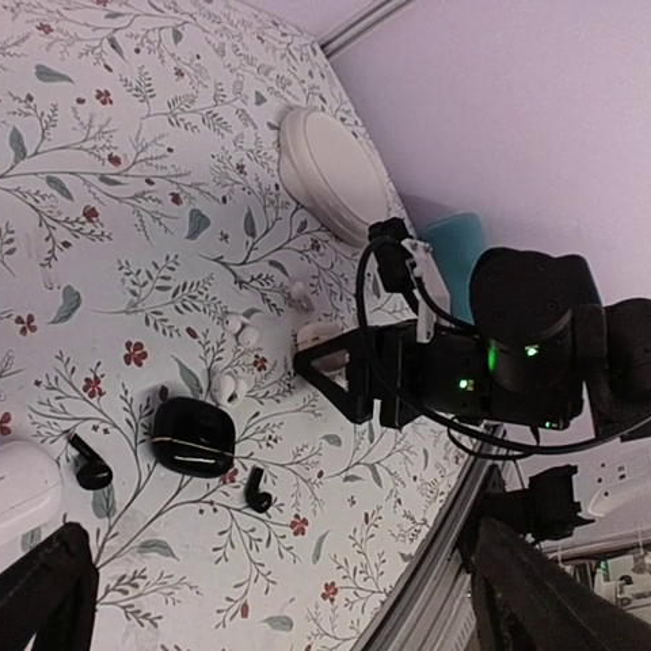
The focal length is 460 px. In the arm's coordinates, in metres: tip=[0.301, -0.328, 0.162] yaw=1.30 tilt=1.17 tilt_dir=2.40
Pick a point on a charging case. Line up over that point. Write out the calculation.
Charging case: at (2, 494)
Going straight down, the gripper lands at: (46, 538)
Gap right in the picture ~ -0.031 m
Gap up in the picture ~ 0.015 m
Picture right, in the arm's axes = (cos(yaw), sin(yaw)) = (cos(1.30), sin(1.30)) = (0.267, 0.964)
Picture up, in the arm's axes = (-sin(yaw), cos(yaw)) = (-0.964, 0.267)
Move = gap right * picture right + gap up * picture up = -0.031 * (0.267, 0.964) + 0.015 * (-0.964, 0.267) = (-0.023, -0.026) m
Target = tip + move = (0.301, -0.328) + (-0.023, -0.026) = (0.278, -0.354) m
Length of the move = sqrt((-0.023)**2 + (-0.026)**2) = 0.035 m
Lined up before the move (within 0.02 m)? 0.035 >= 0.02, so no
